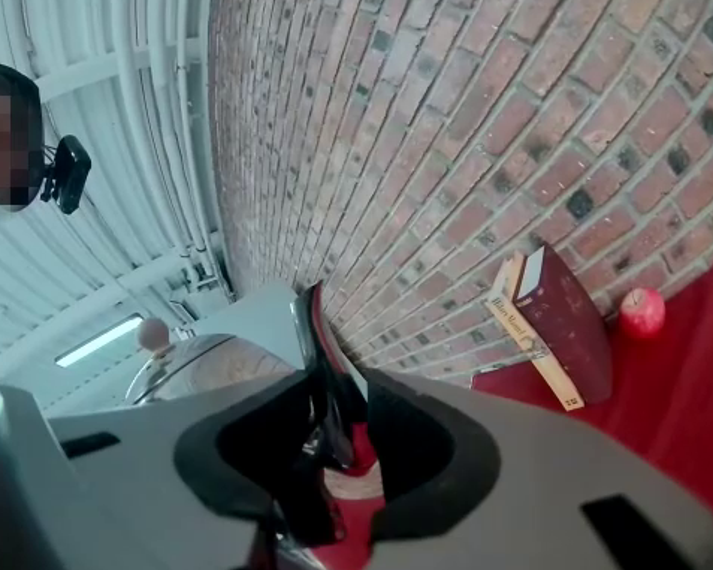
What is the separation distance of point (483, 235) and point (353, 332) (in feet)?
2.318

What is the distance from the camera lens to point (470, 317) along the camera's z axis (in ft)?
1.733

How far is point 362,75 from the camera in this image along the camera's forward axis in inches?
14.56

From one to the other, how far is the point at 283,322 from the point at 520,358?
867 mm

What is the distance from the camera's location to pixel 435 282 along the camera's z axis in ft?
1.799

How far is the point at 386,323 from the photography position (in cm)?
78.2

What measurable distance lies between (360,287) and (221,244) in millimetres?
2088

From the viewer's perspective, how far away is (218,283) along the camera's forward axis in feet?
8.084

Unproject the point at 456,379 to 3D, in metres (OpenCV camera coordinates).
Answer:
(0.317, 0.299, 0.671)

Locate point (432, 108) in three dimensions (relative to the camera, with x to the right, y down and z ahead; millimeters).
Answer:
(147, -318, 335)

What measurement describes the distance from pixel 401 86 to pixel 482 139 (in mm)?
189

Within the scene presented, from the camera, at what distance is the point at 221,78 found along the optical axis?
690 millimetres

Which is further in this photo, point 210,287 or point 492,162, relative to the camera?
point 210,287

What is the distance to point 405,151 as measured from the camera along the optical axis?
42.0cm

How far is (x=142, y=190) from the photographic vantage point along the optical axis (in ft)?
4.072

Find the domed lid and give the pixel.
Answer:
(198, 362)

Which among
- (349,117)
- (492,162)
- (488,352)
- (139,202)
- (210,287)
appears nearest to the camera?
(492,162)

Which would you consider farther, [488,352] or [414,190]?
[488,352]

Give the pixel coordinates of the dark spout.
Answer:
(317, 334)
